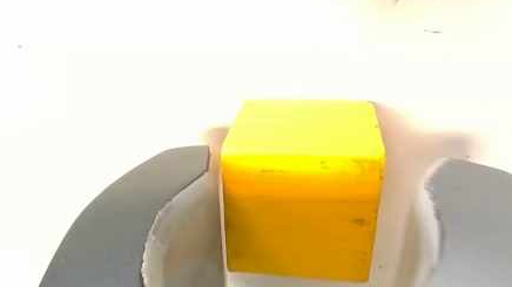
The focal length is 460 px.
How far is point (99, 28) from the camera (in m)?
0.135
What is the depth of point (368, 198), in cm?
10.0
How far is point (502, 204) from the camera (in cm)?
8.0
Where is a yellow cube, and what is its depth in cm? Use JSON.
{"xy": [302, 163], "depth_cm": 10.0}
